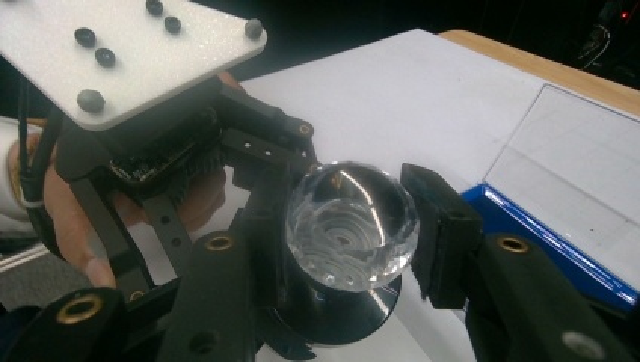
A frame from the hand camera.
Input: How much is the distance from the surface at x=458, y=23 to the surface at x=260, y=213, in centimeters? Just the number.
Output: 155
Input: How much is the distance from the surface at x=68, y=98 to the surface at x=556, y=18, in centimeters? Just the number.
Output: 160
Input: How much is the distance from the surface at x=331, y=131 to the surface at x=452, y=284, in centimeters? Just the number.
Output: 28
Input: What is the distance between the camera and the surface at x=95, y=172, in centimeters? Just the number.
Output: 13
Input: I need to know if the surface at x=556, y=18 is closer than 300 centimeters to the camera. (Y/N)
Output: Y
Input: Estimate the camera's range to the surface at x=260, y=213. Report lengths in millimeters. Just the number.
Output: 77
